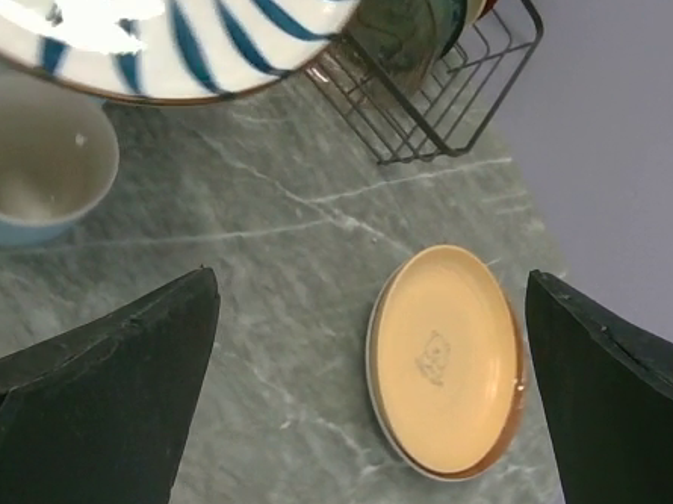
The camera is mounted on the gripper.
**Question:** Pushing it away from the image centre, which direction does the tan plate at (443, 332) go: right or left?
**Answer:** right

**Question:** Say the tan plate at (443, 332) is blown rightward. Does it drift toward the edge or the middle of the image?
**Answer:** the edge

**Question:** Would packing the light blue mug away shrink the tally of items left of the gripper in the camera's view?
**Answer:** yes

